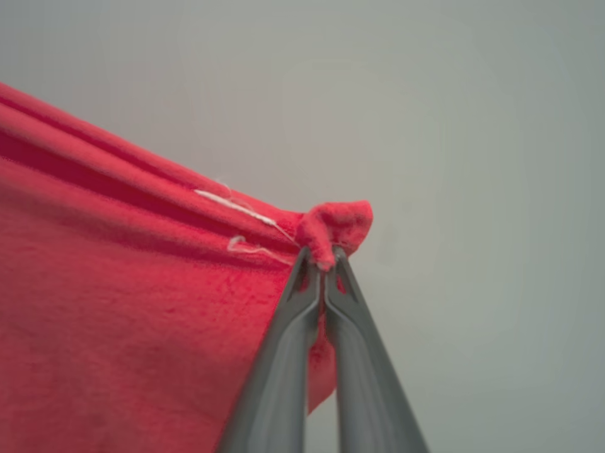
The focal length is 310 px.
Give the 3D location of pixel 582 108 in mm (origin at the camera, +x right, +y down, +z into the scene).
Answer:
(178, -75, 185)

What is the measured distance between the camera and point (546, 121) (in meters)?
0.197

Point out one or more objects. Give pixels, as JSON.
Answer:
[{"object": "jersey", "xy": [98, 284]}]

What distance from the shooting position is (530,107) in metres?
0.205

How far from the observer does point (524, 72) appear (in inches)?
7.96

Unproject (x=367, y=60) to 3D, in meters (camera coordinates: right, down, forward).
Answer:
(0.066, -0.169, 0.310)

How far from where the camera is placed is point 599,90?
18.6 cm

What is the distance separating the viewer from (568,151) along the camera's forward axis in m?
0.202

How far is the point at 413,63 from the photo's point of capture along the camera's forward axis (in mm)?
290

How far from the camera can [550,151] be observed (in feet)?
0.699

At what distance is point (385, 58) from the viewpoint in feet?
0.990

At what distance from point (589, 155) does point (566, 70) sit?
59 millimetres
